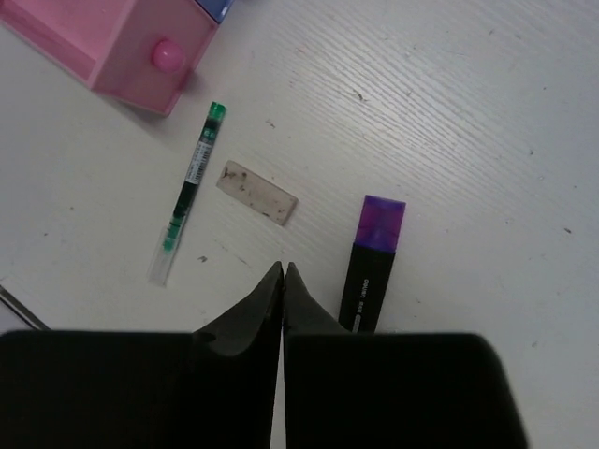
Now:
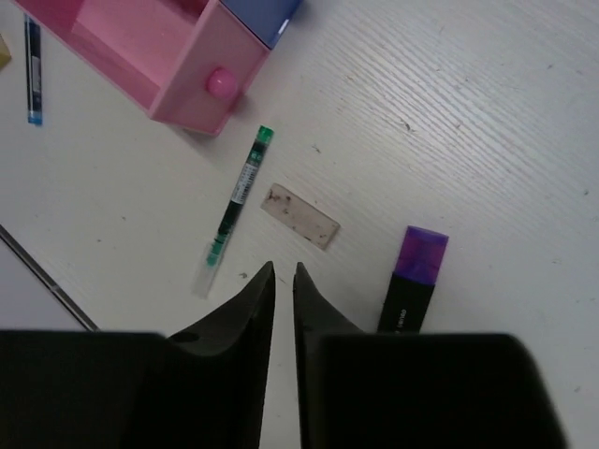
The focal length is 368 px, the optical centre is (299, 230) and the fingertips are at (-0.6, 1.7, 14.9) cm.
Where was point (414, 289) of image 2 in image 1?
[375, 257]
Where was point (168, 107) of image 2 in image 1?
[110, 76]
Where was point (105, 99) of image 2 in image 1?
[43, 80]
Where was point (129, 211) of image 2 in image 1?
[77, 200]
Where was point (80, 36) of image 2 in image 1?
[12, 12]
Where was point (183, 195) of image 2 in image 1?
[135, 179]
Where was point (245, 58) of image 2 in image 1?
[192, 32]
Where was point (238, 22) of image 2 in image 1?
out of view
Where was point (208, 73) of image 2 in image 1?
[152, 44]
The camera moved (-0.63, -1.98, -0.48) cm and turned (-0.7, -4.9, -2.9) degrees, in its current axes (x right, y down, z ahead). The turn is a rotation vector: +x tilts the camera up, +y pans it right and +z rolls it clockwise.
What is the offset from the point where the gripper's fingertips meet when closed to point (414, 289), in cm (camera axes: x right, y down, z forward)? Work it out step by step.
Match in image 1: (375, 257)
Lens distortion: small
With the camera's turn undone = (375, 257) rotated by (0.7, 4.9, 2.9) degrees = (407, 258)
Disparity in y = 258 − 289 = -31 px
Pixels from centre = 258 − 230 = 28 px
Depth = (focal length × move down − pixels from centre × move ahead) ÷ disparity = (368 × (-1.98) − 28 × (-0.48)) ÷ (-31) = (-728.64 − (-13.44)) ÷ (-31) = -715.2 ÷ (-31) = 23.1 cm
Right of the camera = (x − centre x) × depth ÷ focal length = (414 − 299) × 23.1 ÷ 368 = 7.2 cm
Down from the camera = (y − centre y) × depth ÷ focal length = (289 − 230) × 23.1 ÷ 368 = 3.7 cm
Offset = (right, down, depth) − fingertips = (7.2, 3.7, 23.1) − (-0.6, 1.7, 14.9) = (7.8, 2.0, 8.2) cm
Would the fingertips close on that exact spot? no
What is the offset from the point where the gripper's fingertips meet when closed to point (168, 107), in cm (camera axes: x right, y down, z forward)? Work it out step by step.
Match in image 1: (110, 76)
Lens distortion: small
With the camera's turn undone = (110, 76) rotated by (0.7, 4.9, 2.9) degrees = (155, 68)
Disparity in y = 68 − 107 = -39 px
Pixels from centre = 68 − 230 = -162 px
Depth = (focal length × move down − pixels from centre × move ahead) ÷ disparity = (368 × (-1.98) − (-162) × (-0.48)) ÷ (-39) = (-728.64 − 77.76) ÷ (-39) = -806.4 ÷ (-39) = 20.7 cm
Right of the camera = (x − centre x) × depth ÷ focal length = (168 − 299) × 20.7 ÷ 368 = -7.4 cm
Down from the camera = (y − centre y) × depth ÷ focal length = (107 − 230) × 20.7 ÷ 368 = -6.9 cm
Offset = (right, down, depth) − fingertips = (-7.4, -6.9, 20.7) − (-0.6, 1.7, 14.9) = (-6.8, -8.6, 5.8) cm
Would the fingertips close on that exact spot? no
